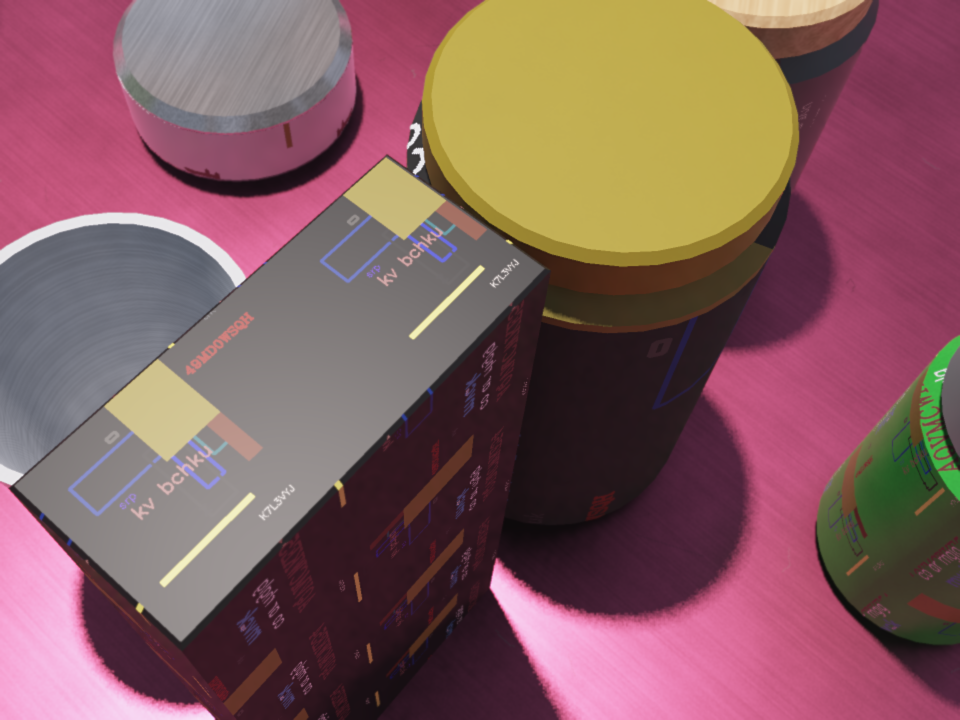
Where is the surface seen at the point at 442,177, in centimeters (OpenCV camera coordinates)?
(-0.8, -3.8, 23.1)

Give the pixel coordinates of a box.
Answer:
[313, 460]

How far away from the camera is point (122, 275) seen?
0.938 feet

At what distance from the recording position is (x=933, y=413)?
274 millimetres

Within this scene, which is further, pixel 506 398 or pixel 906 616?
pixel 906 616

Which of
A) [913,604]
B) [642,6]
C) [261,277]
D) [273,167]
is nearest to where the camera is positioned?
[261,277]

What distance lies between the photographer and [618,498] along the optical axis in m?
0.337

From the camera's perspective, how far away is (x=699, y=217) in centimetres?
22.4

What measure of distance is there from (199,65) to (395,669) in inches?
8.71

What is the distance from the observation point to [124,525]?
157mm

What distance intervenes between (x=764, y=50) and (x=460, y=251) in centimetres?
10.6

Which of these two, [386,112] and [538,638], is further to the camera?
[386,112]

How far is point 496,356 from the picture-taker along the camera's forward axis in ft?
0.612

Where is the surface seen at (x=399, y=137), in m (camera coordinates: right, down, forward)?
(-0.031, -0.085, 0.421)

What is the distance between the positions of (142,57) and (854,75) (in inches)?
10.87

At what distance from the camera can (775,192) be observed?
23.0 cm

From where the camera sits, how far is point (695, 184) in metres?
0.228

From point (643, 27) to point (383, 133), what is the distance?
188 millimetres

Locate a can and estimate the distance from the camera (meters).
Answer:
(237,82), 0.384 meters
